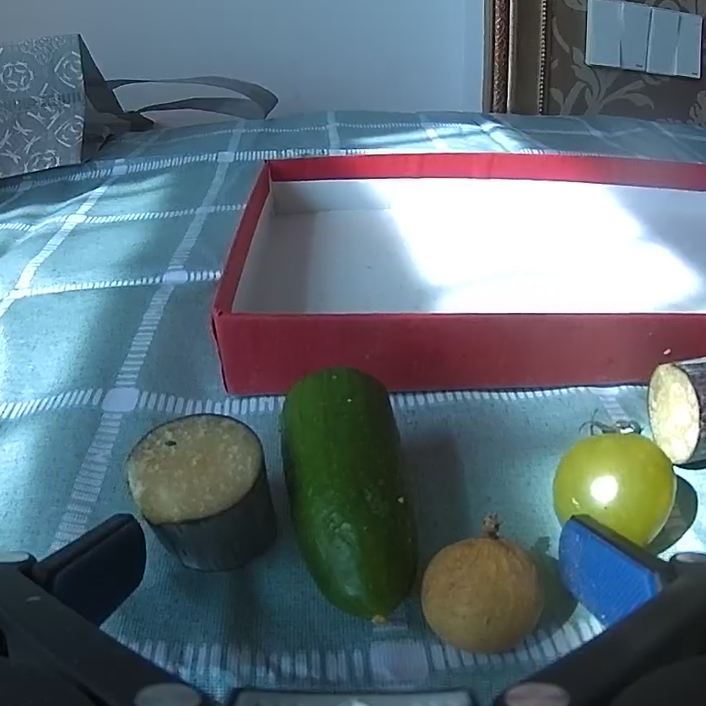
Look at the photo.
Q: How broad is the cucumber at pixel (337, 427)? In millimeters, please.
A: I'd say 29 millimeters.
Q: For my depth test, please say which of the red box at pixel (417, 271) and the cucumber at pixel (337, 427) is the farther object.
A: The red box is farther.
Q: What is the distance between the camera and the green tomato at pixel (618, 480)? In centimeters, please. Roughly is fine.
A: I'd estimate 15 centimeters.
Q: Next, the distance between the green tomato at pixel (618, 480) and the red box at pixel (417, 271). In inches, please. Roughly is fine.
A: It comes to 7 inches.
